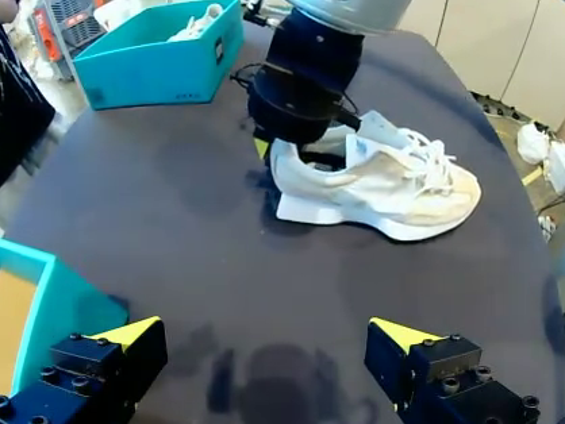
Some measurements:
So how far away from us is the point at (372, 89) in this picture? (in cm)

56.7 centimeters, roughly.

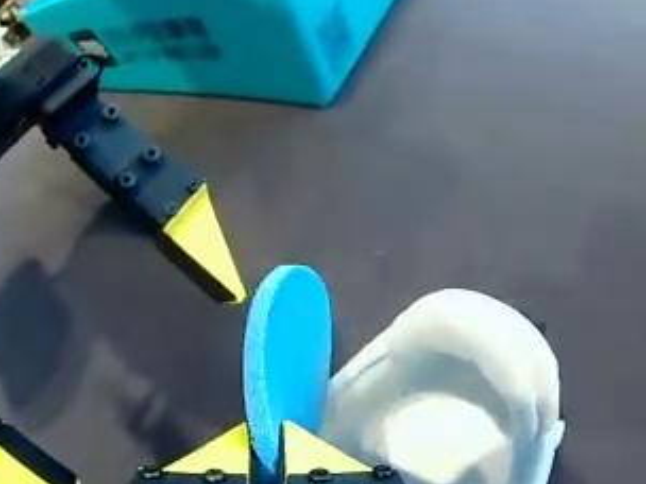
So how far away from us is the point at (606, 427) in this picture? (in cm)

17.3 centimeters, roughly.

